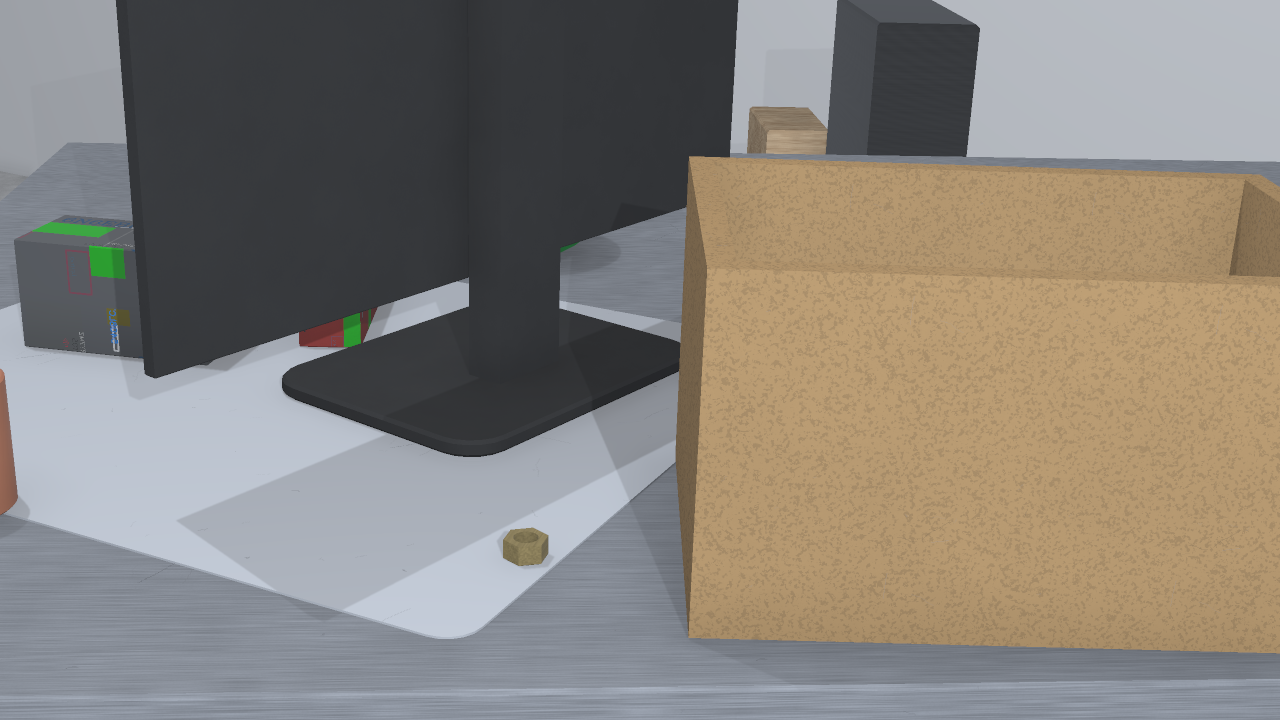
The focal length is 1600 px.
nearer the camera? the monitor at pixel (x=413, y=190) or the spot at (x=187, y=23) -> The spot at (x=187, y=23).
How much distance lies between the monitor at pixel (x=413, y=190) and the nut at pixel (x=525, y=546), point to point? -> 0.241 m.
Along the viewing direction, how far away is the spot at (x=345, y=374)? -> 0.967 m.
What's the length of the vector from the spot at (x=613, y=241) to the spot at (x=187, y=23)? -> 0.584 m.
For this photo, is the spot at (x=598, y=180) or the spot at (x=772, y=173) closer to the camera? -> The spot at (x=772, y=173).
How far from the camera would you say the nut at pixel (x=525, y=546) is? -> 0.762 m.
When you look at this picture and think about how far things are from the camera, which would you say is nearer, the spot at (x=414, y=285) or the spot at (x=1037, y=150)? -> The spot at (x=414, y=285).
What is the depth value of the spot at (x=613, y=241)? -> 1.299 m.
